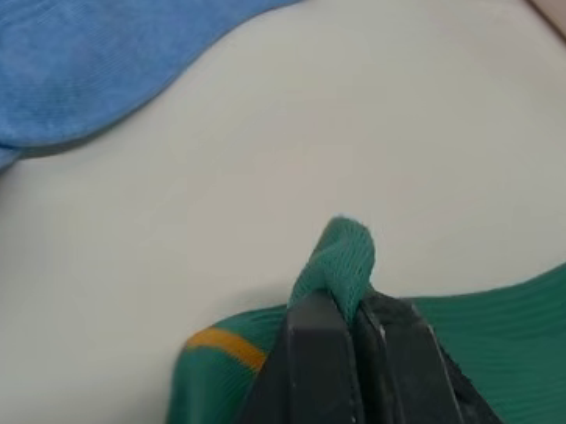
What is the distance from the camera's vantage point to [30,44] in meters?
0.183

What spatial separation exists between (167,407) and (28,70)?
0.099 m

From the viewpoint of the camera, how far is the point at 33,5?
0.634 ft

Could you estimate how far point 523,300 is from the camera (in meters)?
0.183

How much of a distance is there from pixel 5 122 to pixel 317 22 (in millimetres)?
154

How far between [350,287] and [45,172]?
106 millimetres

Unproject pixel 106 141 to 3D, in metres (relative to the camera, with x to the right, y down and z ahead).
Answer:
(-0.051, -0.020, 0.180)

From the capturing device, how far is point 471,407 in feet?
0.216

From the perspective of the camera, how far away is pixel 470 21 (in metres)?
0.347

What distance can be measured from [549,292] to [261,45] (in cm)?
13.9

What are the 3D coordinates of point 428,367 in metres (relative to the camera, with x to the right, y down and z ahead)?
(0.017, 0.018, 0.070)

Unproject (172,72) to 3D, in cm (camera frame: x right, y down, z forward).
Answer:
(-3.7, -4.6, 20.8)

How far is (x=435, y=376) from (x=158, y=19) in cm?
18.9

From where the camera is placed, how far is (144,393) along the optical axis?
0.428ft

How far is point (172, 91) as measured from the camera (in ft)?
0.675

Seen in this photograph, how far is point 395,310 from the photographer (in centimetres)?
8.1

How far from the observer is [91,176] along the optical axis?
0.168 meters

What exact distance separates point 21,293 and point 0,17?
91 millimetres
